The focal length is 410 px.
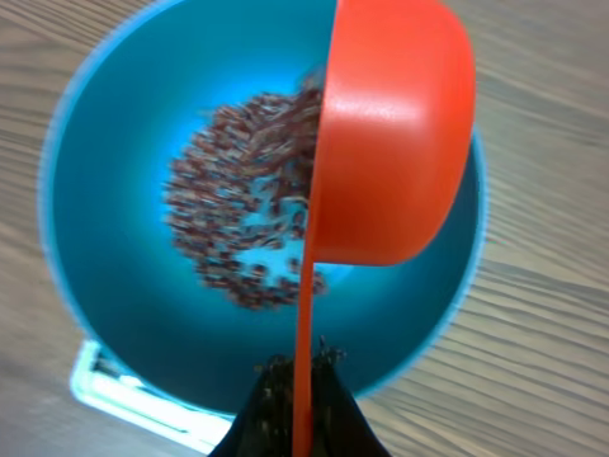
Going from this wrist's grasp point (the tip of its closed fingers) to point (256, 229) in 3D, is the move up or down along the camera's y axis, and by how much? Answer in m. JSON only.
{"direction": "up", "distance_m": 0.034}

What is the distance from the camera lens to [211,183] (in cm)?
21.3

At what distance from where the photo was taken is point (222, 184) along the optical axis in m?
0.213

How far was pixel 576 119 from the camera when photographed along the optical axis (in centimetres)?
25.5

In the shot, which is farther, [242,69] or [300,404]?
[242,69]

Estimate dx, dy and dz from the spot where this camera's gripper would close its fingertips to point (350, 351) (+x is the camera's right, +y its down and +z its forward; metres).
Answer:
(0.019, 0.018, 0.081)

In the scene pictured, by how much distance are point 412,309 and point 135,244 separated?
0.130 meters

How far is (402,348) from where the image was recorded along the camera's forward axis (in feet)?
0.513

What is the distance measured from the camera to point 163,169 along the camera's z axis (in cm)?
21.3

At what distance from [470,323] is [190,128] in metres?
0.197

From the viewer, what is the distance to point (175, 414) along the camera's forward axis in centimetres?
23.6

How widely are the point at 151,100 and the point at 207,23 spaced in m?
0.044

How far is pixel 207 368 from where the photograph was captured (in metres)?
0.172

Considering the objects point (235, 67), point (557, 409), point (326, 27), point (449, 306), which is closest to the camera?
point (449, 306)

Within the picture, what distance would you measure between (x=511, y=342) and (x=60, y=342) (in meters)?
0.279

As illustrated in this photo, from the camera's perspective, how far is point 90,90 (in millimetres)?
161

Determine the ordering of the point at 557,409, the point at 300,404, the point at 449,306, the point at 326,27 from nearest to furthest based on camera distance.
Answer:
the point at 300,404, the point at 449,306, the point at 326,27, the point at 557,409

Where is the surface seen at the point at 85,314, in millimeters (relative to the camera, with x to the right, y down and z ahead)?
(-82, 32, 155)

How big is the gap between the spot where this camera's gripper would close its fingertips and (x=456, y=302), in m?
0.076

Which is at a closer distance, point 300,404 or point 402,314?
point 300,404

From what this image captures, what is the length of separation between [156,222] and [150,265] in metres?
0.023

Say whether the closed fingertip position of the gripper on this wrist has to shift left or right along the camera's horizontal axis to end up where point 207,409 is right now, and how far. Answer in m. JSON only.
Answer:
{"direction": "left", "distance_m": 0.036}

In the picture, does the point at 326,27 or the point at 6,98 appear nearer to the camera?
the point at 326,27

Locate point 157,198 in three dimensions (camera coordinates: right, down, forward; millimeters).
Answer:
(-74, -15, 210)

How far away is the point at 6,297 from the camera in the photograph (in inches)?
10.15

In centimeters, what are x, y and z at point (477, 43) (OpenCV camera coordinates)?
(11.0, -11.8, 25.9)
